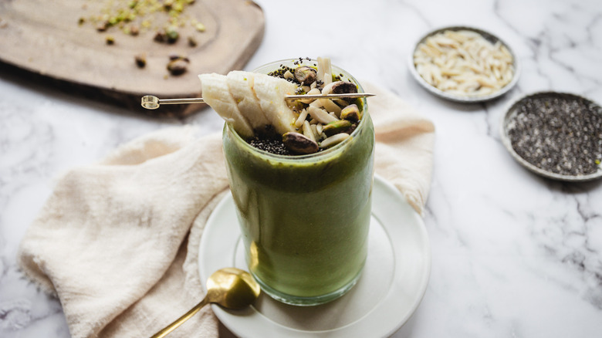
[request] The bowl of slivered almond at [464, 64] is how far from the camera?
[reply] 597 millimeters
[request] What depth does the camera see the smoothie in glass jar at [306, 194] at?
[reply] 350 millimeters
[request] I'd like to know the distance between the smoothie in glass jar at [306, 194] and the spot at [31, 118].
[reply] 319 millimeters
